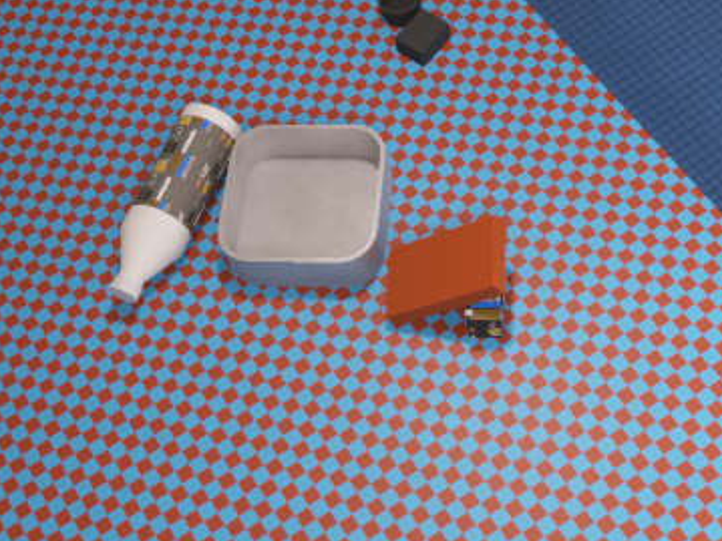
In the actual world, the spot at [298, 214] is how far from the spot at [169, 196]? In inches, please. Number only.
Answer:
5.2
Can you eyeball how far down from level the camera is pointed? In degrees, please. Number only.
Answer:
61
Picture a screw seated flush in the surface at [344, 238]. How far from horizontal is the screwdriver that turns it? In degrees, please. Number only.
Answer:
90
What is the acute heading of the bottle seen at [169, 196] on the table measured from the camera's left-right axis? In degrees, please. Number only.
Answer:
67
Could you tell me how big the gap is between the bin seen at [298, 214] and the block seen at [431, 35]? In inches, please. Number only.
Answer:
4.7
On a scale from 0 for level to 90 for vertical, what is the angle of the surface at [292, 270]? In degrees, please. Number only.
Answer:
88
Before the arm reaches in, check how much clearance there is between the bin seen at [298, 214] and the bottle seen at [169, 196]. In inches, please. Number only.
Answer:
0.4
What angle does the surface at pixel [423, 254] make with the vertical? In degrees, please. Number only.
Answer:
60
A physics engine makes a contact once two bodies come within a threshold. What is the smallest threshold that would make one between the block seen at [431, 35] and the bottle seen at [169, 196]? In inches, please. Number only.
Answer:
7.6
